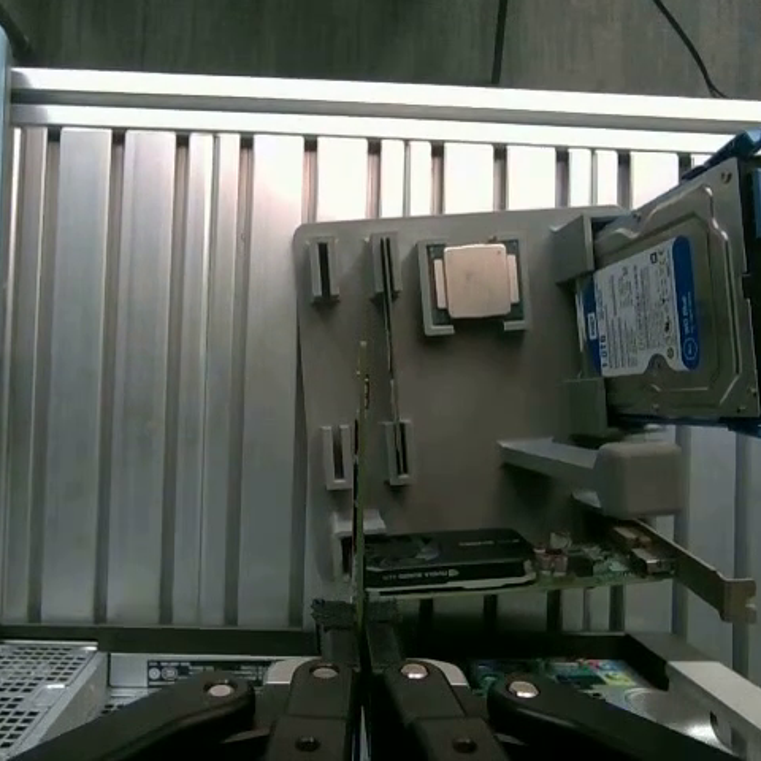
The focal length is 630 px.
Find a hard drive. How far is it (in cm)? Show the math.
Position in the image: (687, 305)
Edges: (680, 185), (699, 419)
Size in pixels = sqrt((699 - 680)^2 + (419 - 185)^2) = 235 px
Physical size: about 10.2 cm
Depth = focal length * physical size / size in pixels = 630 * 10.2 / 235 = 27.3 cm
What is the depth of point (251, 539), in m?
0.376
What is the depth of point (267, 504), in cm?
37.7
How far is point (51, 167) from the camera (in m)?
0.384
